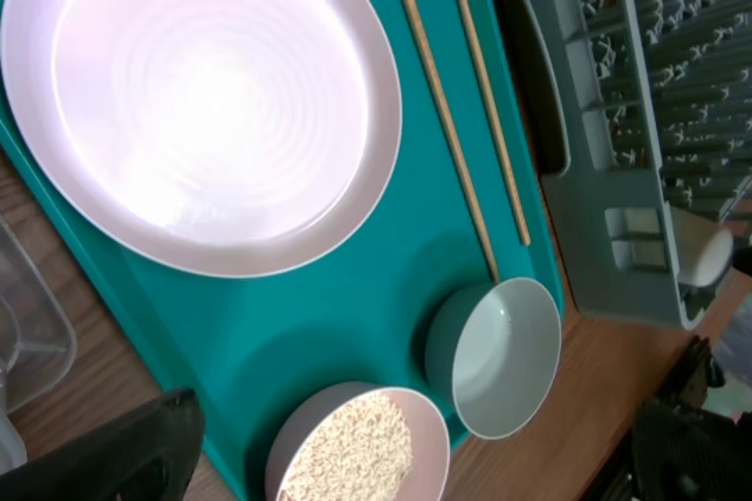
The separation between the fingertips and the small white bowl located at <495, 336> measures 11.7 in.
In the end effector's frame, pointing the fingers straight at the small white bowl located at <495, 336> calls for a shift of 2.5 in right and 6.3 in down.
